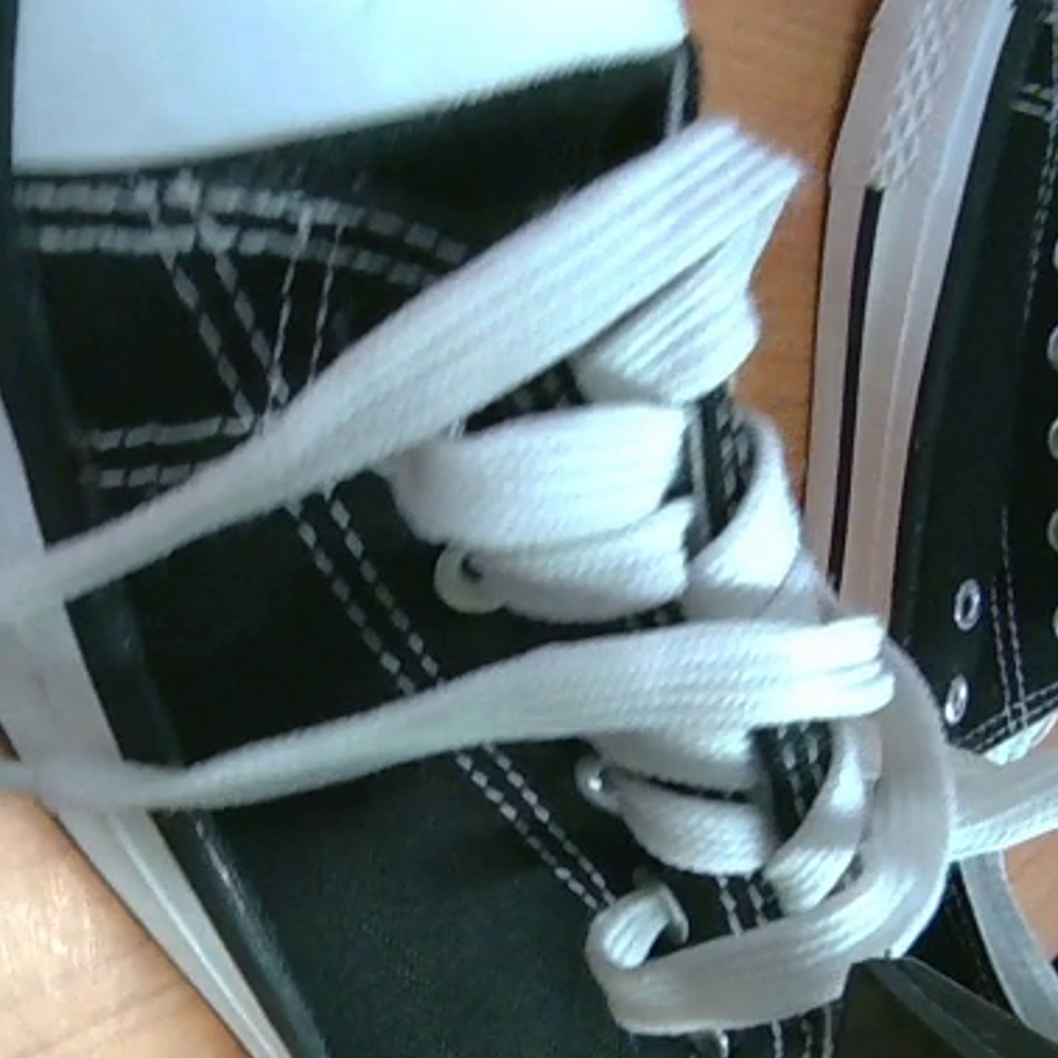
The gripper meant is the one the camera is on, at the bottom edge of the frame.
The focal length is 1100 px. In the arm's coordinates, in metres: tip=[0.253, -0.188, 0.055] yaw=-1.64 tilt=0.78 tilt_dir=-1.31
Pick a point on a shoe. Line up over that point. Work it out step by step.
Shoe: at (1020, 144)
Going straight down, the gripper lands at: (288, 953)
Error right in the picture ≈ 0.152 m
Error up in the picture ≈ 0.098 m
Picture right, in the arm's axes = (cos(yaw), sin(yaw)) = (cos(-1.64), sin(-1.64)) = (-0.069, -0.998)
Picture up, in the arm's axes = (-sin(yaw), cos(yaw)) = (0.998, -0.069)
Move = error right × picture right + error up × picture up = 0.152 × (-0.069, -0.998) + 0.098 × (0.998, -0.069) = (0.087, -0.158) m
Goal = tip + move = (0.253, -0.188) + (0.087, -0.158) = (0.340, -0.346) m
Distance to move = √(0.087² + (-0.158)²) = 0.180 m
Already lined up (within 0.02 m)? 0.180 ≥ 0.02, so no
